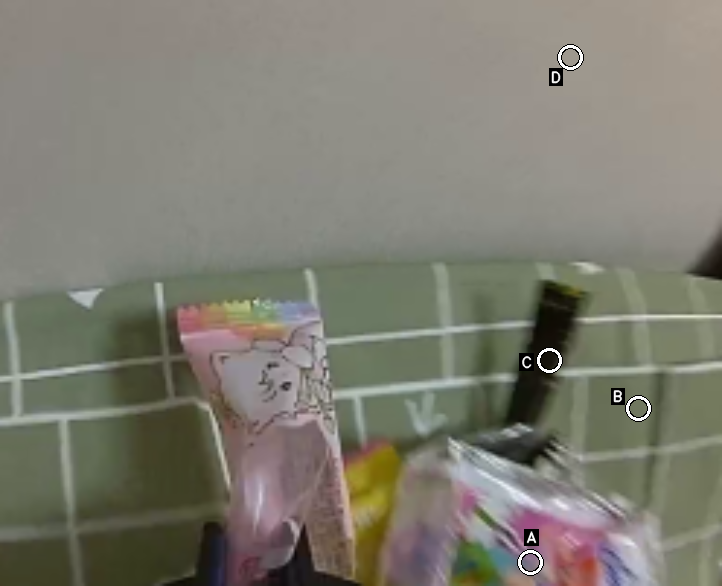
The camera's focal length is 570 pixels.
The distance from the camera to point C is 186 mm.
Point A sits 148 mm from the camera.
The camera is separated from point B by 218 mm.
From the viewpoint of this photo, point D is 161 mm away.
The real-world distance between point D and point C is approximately 100 mm.
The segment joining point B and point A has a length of 102 mm.
